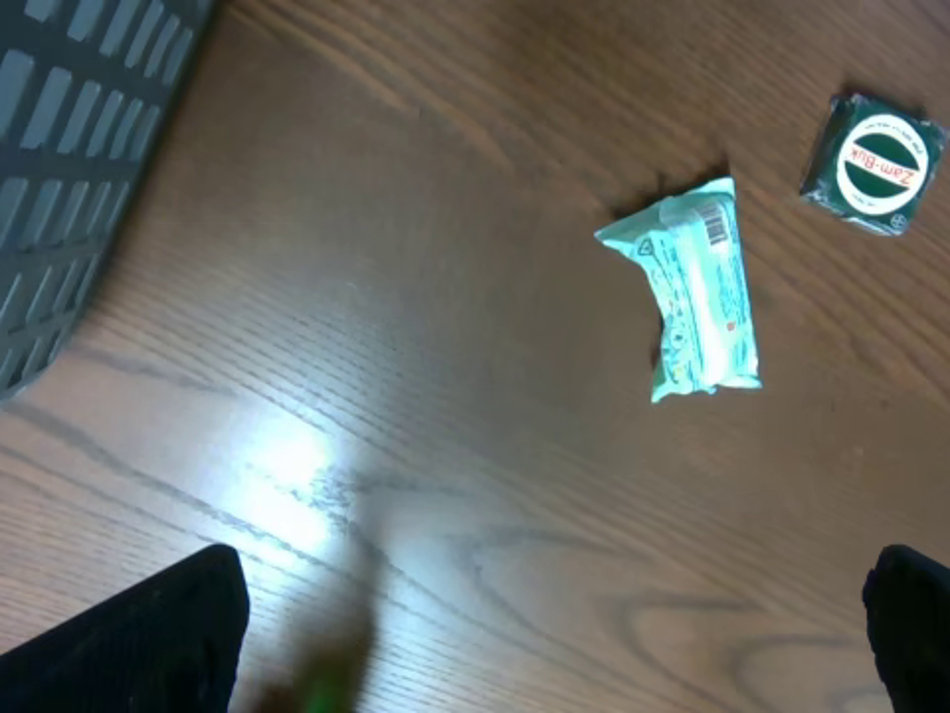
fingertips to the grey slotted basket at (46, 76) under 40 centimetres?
yes
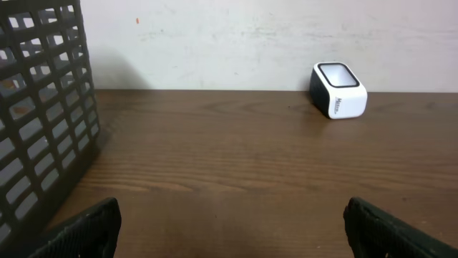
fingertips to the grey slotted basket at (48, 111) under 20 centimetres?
no
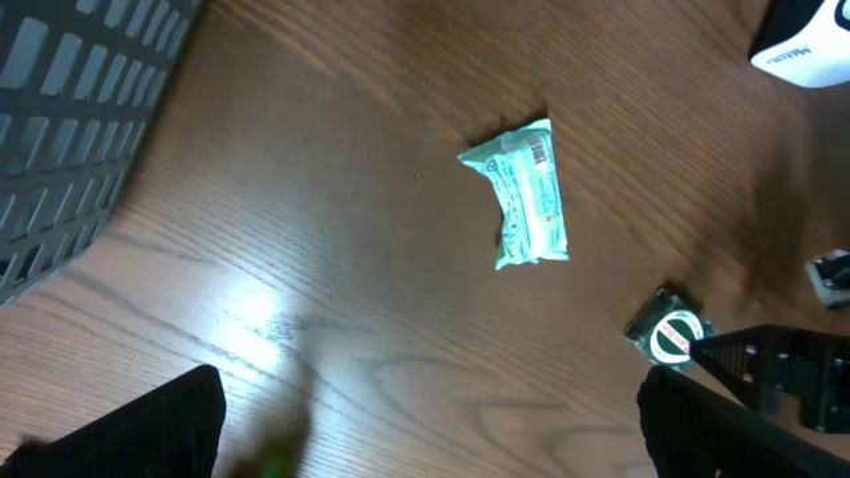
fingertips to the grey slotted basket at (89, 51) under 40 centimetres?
yes
